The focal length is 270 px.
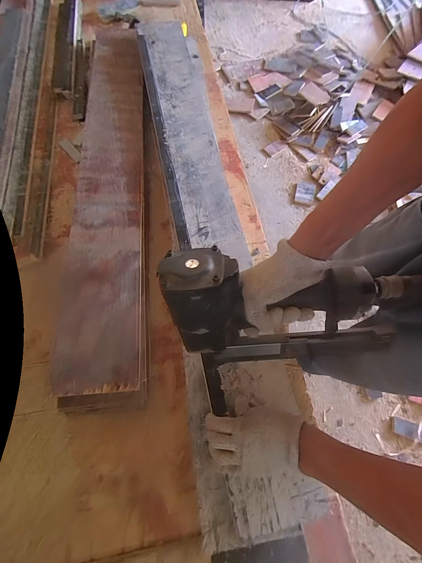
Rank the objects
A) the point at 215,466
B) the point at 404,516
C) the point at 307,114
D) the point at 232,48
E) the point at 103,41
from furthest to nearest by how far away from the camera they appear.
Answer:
the point at 232,48 → the point at 307,114 → the point at 103,41 → the point at 215,466 → the point at 404,516

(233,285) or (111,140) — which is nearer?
(233,285)

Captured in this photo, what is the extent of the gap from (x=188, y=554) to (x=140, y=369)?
0.299 metres

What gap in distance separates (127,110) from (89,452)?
0.830 metres

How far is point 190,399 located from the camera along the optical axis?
0.493 m

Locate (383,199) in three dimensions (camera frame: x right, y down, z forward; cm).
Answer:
(18.3, -8.7, 29.1)

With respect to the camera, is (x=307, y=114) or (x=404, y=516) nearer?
(x=404, y=516)

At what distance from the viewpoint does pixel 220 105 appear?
925mm

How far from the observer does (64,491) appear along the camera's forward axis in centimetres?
46.4

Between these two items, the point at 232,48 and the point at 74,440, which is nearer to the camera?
the point at 74,440

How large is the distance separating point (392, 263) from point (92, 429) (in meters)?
0.619

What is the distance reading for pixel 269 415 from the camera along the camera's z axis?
419 millimetres

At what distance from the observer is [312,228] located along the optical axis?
31.4 cm

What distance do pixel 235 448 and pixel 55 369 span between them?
0.326 metres

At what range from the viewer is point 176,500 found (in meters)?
0.476

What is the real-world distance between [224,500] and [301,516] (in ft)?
0.397

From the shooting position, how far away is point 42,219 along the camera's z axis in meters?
0.675

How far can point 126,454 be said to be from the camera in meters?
0.497

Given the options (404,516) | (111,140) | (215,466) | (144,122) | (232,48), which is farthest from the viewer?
(232,48)

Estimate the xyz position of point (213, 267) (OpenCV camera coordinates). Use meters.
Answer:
(0.002, -0.017, 0.320)

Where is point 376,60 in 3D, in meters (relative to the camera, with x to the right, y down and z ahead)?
(1.256, -1.680, 2.078)

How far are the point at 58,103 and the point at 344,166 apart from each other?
5.089 feet

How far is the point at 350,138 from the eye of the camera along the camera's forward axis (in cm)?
176.8
